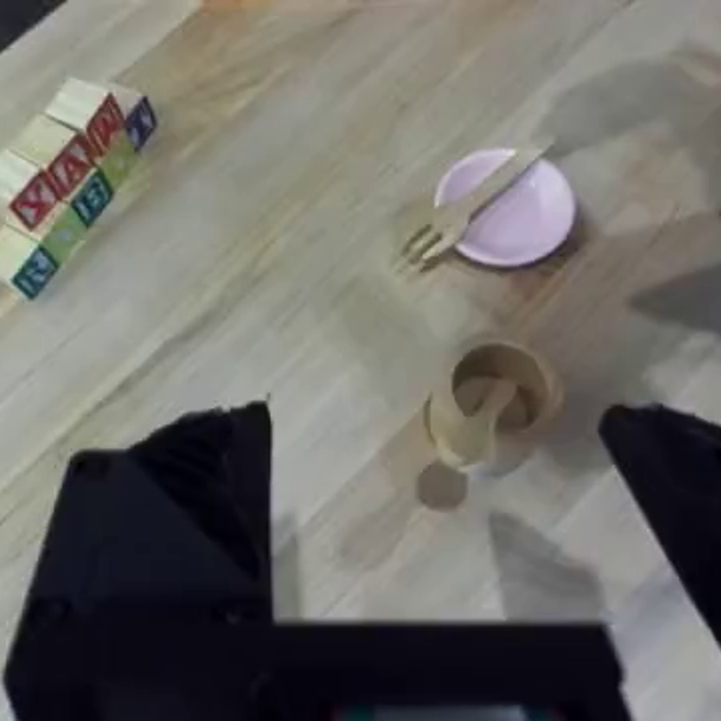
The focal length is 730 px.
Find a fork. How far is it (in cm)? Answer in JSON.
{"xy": [435, 237], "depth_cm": 42.2}
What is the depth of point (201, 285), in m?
0.449
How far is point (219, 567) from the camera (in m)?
0.135
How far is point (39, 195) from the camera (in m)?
0.430
